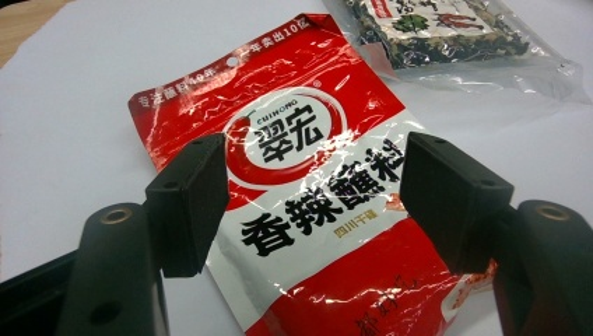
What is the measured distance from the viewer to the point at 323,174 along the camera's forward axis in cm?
18.0

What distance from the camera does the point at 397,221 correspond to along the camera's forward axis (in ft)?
0.516

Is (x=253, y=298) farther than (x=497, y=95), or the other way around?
(x=497, y=95)

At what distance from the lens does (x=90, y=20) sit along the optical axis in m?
0.304

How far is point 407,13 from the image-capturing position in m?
0.274

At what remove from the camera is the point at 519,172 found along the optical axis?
0.194 metres

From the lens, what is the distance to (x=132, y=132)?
0.705 ft

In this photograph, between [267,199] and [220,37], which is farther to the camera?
[220,37]

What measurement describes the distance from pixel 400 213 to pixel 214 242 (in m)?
0.100

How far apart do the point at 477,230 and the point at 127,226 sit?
85 mm

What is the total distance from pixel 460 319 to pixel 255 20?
29.4 centimetres

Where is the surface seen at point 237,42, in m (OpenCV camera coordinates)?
(-0.054, -0.115, 0.278)

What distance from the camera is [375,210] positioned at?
164 mm

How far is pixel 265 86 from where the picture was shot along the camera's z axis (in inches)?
8.07

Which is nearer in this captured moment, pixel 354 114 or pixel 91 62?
pixel 354 114

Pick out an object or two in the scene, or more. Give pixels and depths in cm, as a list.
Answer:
- red packet (301, 182): 17.8 cm

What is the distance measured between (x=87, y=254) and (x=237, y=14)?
0.995 ft

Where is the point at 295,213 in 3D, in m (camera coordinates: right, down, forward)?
(0.000, 0.025, 0.166)
